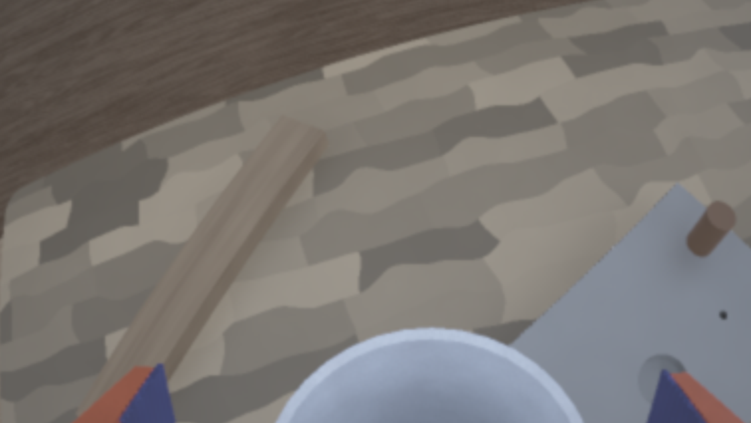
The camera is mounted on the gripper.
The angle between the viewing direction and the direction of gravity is 32°.
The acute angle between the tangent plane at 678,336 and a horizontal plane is 0°.
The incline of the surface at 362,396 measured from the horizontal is 82°.
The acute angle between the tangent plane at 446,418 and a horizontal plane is 81°.
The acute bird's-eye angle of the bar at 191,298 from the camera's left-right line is 60°.
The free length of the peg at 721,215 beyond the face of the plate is 24 millimetres.
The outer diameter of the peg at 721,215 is 13 millimetres.
